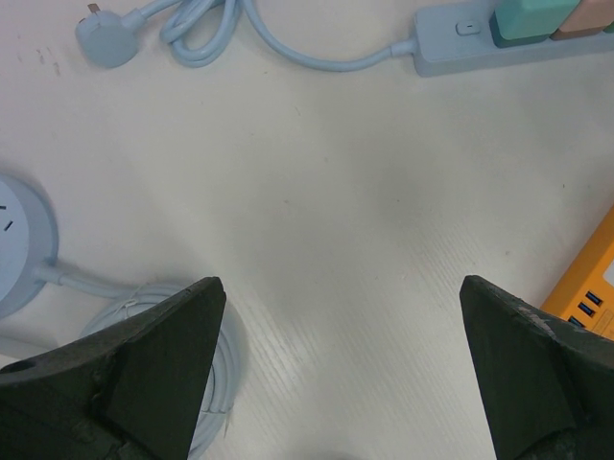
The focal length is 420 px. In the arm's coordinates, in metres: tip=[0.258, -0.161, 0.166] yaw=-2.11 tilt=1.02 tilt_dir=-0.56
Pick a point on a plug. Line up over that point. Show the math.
Plug: pixel (105, 29)
Spot straight below the gripper: (338, 286)
Offset right in the image: about -0.160 m
Offset up in the image: about 0.177 m
Image right, in the arm's axes = (cos(yaw), sin(yaw)) = (cos(-2.11), sin(-2.11)) = (-0.513, -0.858)
Image up, in the arm's axes = (-sin(yaw), cos(yaw)) = (0.858, -0.513)
Move = offset right * image right + offset up * image up = -0.160 * (-0.513, -0.858) + 0.177 * (0.858, -0.513) = (0.234, 0.046) m
Target = tip + move = (0.258, -0.161) + (0.234, 0.046) = (0.492, -0.115) m
Distance to move = sqrt(0.234^2 + 0.046^2) = 0.238 m
Lined up before the move (within 0.02 m)? 0.238 >= 0.02, so no
